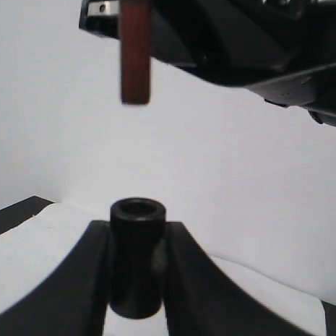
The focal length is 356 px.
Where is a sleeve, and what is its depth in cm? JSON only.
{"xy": [137, 258], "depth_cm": 10.2}
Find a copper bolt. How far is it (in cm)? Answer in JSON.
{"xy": [136, 51], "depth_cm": 9.7}
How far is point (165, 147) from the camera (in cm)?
68.9
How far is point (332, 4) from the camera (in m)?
0.127
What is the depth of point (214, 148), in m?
0.650
